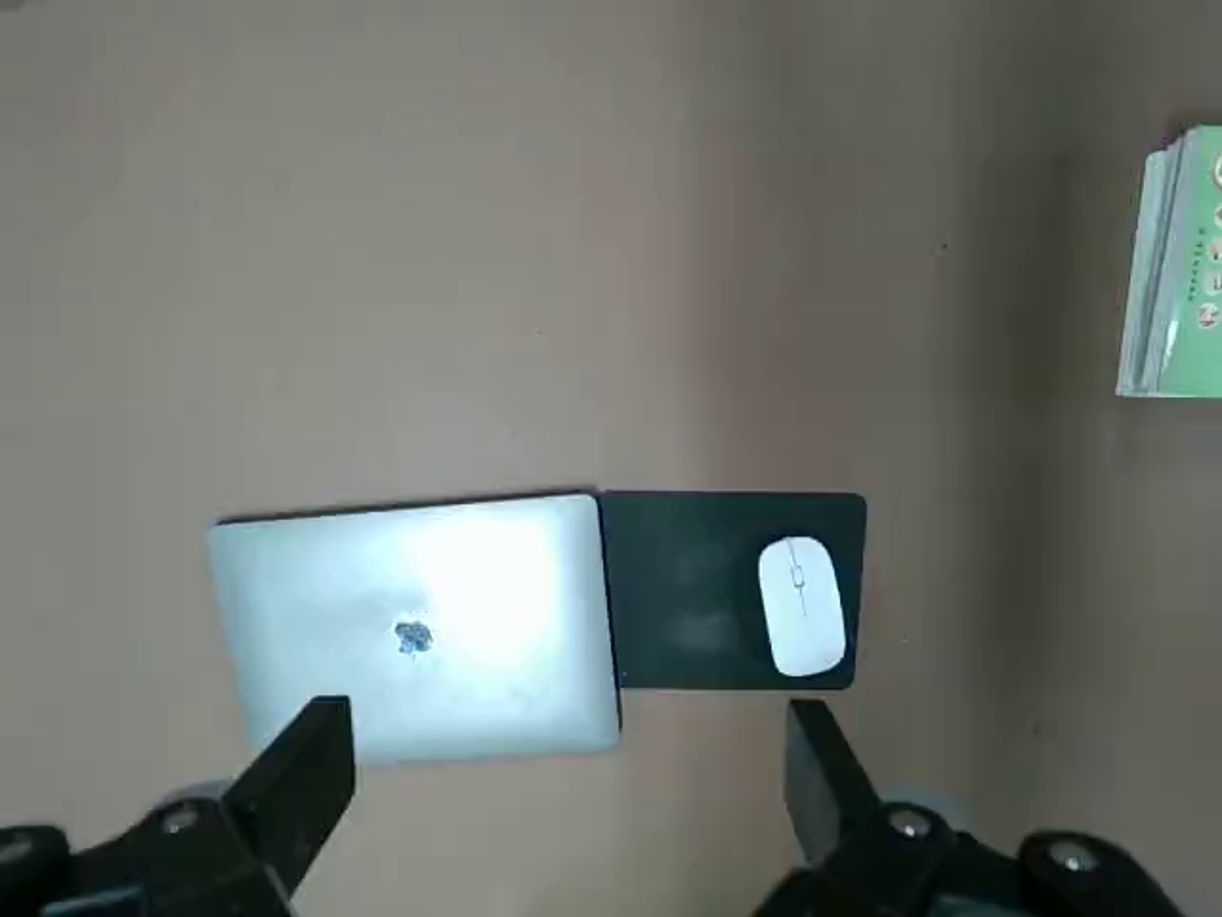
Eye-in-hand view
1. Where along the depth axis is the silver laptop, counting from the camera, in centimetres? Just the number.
58
